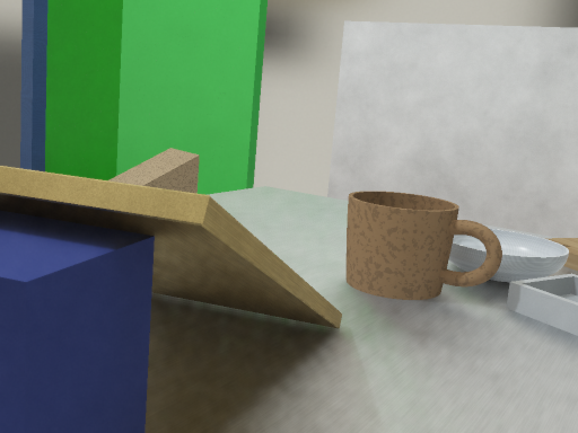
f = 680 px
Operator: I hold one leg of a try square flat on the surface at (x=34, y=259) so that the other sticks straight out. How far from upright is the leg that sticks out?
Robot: Approximately 0°
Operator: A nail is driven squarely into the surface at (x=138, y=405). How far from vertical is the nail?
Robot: Approximately 90°
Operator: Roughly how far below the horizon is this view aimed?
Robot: Approximately 11°
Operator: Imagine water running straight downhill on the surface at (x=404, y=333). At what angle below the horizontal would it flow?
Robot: Approximately 0°
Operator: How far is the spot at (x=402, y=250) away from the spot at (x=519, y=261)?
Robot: Approximately 10.4 centimetres
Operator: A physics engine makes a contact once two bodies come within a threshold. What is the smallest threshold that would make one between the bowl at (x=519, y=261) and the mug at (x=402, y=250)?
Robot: Approximately 2.3 centimetres
